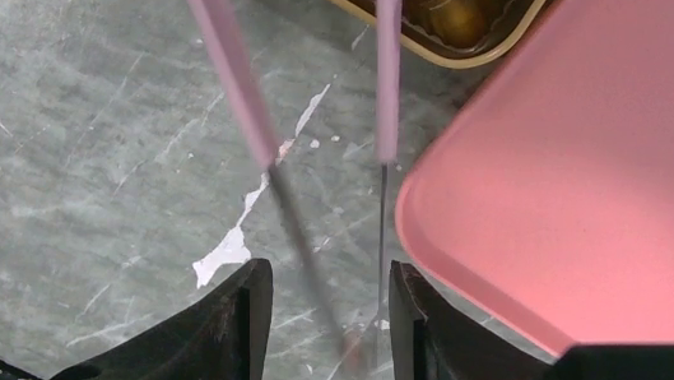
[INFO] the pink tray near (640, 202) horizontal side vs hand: right
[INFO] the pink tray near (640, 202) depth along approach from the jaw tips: 0.07 metres
